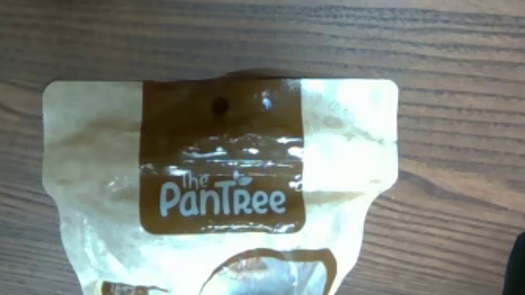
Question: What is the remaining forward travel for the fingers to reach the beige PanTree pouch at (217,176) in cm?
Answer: 10.5

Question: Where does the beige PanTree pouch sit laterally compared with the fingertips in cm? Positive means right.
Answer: -0.4

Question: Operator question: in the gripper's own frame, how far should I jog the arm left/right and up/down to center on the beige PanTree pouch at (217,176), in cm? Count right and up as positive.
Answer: [-0.4, -5.8]

